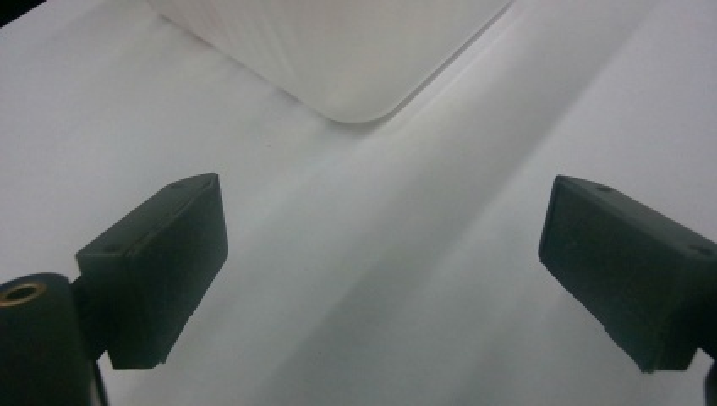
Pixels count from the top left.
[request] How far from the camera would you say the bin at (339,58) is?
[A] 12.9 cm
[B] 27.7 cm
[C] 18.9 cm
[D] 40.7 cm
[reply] [A] 12.9 cm
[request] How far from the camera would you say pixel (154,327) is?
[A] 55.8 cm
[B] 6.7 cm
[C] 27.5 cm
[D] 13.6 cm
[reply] [B] 6.7 cm
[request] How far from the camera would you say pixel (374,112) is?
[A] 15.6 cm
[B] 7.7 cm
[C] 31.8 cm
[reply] [A] 15.6 cm
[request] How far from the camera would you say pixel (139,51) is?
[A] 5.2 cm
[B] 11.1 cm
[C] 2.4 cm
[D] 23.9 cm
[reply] [D] 23.9 cm
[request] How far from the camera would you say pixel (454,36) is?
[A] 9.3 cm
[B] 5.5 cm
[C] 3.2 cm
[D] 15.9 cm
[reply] [D] 15.9 cm
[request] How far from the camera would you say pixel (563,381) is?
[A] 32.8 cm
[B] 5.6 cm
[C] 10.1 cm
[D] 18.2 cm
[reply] [C] 10.1 cm
